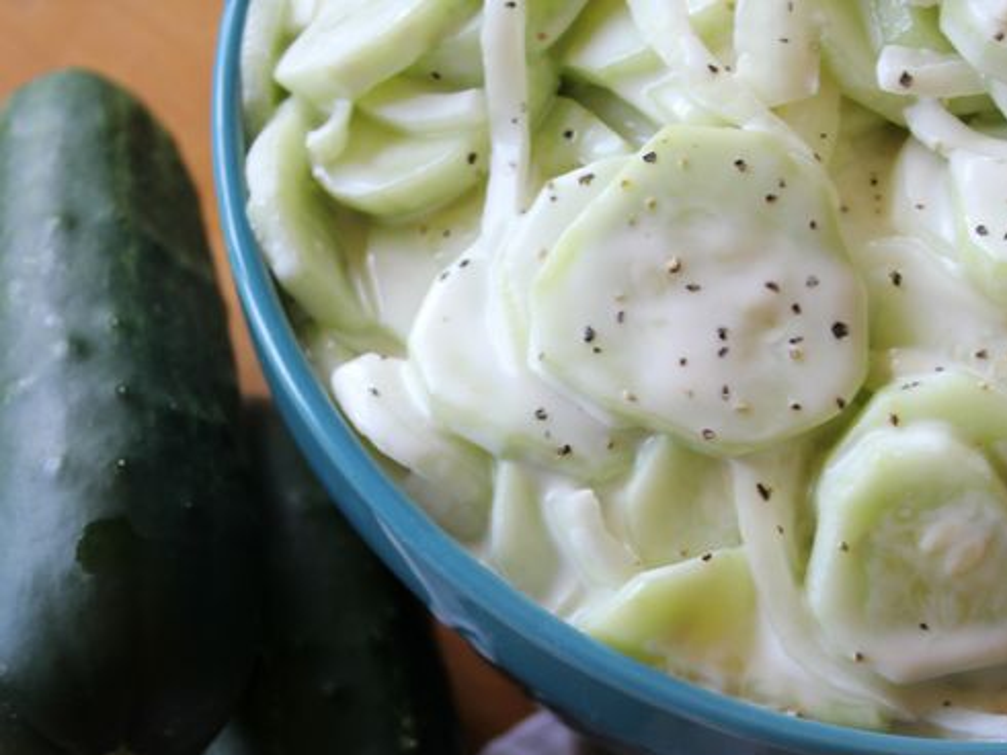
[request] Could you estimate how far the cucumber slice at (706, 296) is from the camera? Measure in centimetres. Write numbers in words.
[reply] thirty-eight centimetres
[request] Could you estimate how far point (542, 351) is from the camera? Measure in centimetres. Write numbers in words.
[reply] thirty-seven centimetres
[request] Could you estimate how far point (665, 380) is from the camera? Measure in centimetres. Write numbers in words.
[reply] thirty-seven centimetres
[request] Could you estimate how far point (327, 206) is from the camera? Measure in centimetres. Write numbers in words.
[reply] forty-one centimetres
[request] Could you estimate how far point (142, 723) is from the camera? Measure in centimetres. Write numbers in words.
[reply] forty-three centimetres
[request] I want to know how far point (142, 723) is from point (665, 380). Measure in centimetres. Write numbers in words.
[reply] eleven centimetres
